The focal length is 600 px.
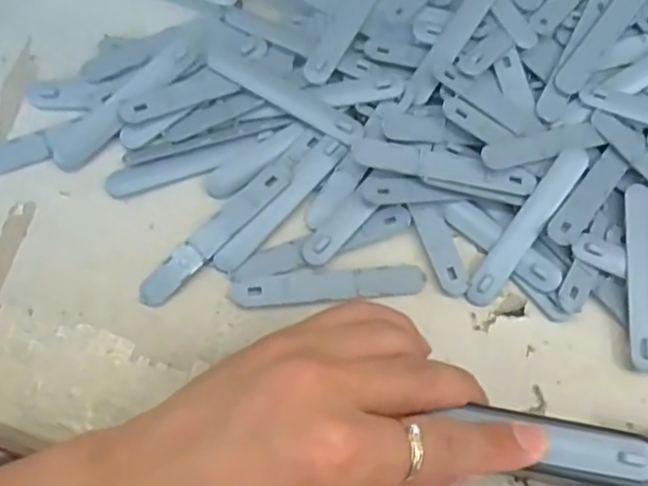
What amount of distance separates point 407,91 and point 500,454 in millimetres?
191

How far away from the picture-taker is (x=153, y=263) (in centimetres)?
30.1

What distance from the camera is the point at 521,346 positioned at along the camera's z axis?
0.966 ft

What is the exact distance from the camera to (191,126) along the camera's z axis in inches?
12.75

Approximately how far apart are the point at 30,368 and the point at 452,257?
0.684 ft

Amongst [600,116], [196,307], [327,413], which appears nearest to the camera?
[327,413]

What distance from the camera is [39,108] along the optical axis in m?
0.324

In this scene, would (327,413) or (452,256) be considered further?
(452,256)

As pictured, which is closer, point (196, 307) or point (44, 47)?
point (196, 307)

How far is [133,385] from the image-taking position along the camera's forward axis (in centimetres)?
28.3

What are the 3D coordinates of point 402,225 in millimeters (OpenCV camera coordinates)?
(41, -9, 311)

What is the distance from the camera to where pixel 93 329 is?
289mm

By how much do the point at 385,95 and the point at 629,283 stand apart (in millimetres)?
159

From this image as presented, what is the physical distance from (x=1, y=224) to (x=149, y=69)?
4.31 inches

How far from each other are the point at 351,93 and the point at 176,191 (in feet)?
0.357

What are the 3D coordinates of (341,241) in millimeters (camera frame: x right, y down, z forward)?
(9, -1, 305)

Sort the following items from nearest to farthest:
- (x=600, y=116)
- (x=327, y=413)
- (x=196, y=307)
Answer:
(x=327, y=413)
(x=196, y=307)
(x=600, y=116)

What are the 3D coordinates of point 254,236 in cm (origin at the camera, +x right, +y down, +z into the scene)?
(-3.5, -0.4, 30.5)

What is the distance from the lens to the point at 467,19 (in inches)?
13.35

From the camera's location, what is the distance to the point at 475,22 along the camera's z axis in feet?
1.109

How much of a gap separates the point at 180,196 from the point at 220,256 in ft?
0.136

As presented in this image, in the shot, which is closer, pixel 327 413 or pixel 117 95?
pixel 327 413

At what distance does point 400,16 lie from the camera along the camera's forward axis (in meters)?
0.338
